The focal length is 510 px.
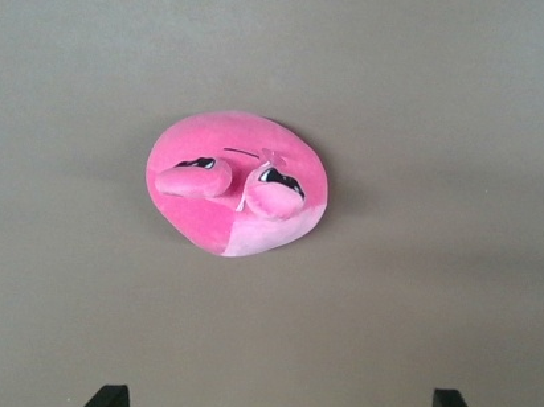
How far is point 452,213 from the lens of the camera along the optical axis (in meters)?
0.582

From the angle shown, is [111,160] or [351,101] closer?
[351,101]

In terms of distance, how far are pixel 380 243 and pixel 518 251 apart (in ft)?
0.535

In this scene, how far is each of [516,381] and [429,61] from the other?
41.1cm

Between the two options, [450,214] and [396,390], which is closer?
[450,214]

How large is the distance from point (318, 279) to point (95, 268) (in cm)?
27.6

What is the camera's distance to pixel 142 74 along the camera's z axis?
1.940ft

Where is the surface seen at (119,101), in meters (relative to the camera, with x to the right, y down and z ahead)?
(-0.171, -0.116, 0.601)

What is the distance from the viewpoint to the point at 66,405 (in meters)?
0.702

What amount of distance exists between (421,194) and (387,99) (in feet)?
0.379

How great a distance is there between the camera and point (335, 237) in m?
0.606

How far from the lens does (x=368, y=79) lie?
1.843 feet

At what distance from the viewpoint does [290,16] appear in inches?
21.97

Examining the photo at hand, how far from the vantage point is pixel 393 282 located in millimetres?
609

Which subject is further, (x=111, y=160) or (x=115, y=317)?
(x=115, y=317)

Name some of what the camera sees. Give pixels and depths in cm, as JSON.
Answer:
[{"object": "pink toy", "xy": [233, 190], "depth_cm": 45.6}]

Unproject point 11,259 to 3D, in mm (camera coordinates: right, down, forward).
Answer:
(-324, 71, 662)

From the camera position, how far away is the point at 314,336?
25.07 inches
